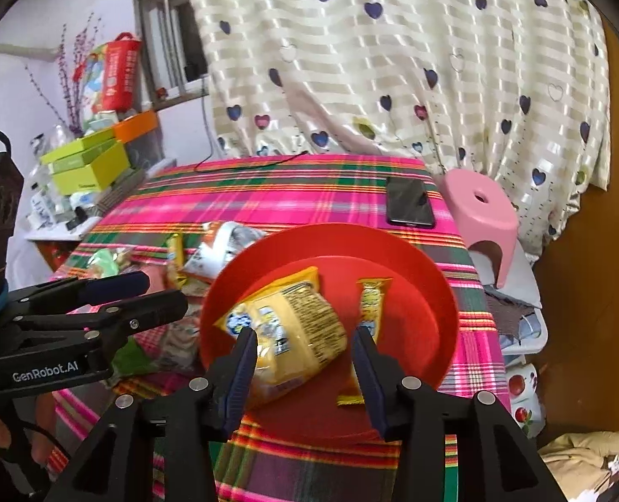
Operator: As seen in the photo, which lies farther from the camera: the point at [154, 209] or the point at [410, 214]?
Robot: The point at [154, 209].
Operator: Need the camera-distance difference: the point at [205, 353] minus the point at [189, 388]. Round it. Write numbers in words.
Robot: Four inches.
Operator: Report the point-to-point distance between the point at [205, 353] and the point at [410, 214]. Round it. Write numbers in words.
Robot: Thirteen inches.
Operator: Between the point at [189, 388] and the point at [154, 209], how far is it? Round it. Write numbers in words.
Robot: Twenty-one inches.
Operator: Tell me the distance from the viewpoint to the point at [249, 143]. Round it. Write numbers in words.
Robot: Twenty-seven inches.
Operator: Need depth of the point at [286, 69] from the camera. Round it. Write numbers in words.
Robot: Twenty-one inches.
